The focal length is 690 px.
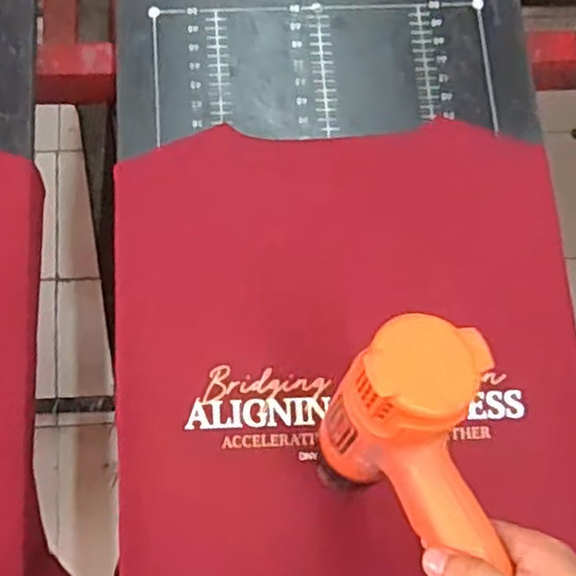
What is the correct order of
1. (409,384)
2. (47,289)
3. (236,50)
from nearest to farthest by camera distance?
(409,384)
(236,50)
(47,289)

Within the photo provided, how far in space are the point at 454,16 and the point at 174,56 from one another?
280 mm

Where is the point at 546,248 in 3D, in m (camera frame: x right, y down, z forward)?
(0.231, -0.035, 0.649)

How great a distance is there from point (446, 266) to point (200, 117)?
26.5 centimetres

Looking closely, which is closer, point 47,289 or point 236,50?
point 236,50

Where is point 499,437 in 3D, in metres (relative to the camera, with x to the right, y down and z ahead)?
(0.183, 0.131, 0.620)

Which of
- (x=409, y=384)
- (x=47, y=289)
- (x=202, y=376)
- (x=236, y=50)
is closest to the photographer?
(x=409, y=384)

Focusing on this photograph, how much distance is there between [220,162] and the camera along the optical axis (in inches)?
25.54

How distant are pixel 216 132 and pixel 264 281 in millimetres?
150

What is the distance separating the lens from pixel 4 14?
655mm

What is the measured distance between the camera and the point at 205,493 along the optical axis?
57.6 cm

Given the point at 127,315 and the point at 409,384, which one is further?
the point at 127,315

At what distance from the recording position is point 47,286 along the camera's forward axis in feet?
4.68

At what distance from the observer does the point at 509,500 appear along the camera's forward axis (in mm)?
609

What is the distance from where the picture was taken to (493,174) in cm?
65.2

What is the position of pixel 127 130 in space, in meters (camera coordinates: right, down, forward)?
(-0.150, -0.147, 0.640)

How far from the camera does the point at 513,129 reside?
68.5cm

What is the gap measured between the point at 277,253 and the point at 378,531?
0.828 feet

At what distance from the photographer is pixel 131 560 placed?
1.824ft

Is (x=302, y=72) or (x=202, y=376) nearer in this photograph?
(x=202, y=376)

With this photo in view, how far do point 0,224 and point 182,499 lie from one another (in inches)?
11.53

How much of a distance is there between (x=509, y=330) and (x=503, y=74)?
259mm

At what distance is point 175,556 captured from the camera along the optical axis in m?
0.56
